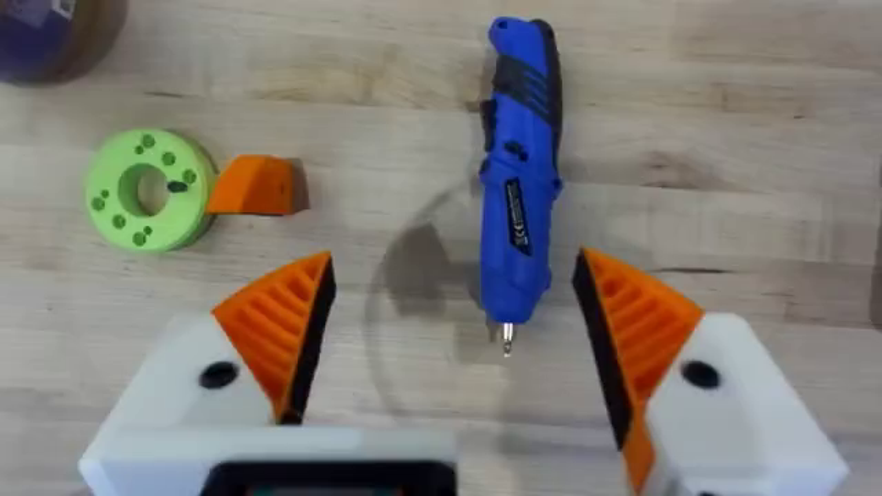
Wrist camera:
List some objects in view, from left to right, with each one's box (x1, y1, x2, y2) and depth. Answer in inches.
1. dark blue round container: [0, 0, 120, 81], 12.8 in
2. green plastic ring: [85, 128, 215, 252], 13.9 in
3. orange plastic part: [207, 156, 295, 215], 11.9 in
4. blue electric screwdriver: [480, 18, 562, 357], 12.8 in

